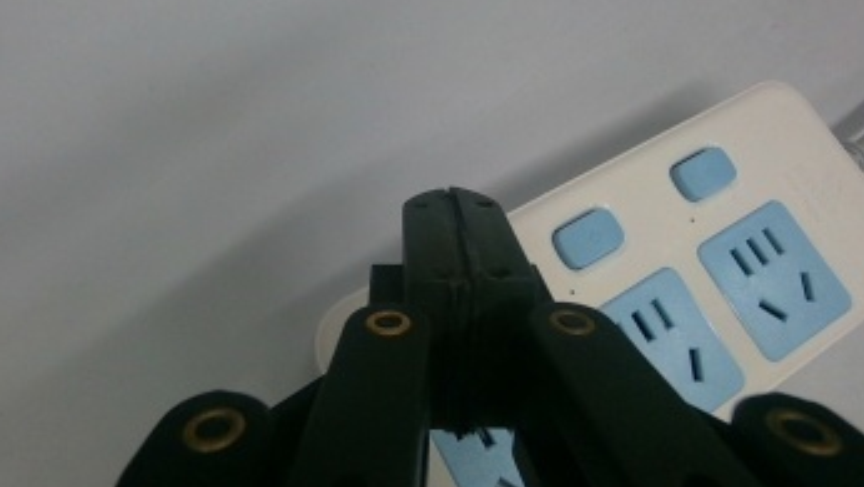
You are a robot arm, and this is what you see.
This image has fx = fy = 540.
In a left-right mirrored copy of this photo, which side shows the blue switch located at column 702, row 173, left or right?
left
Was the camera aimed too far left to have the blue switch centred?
yes
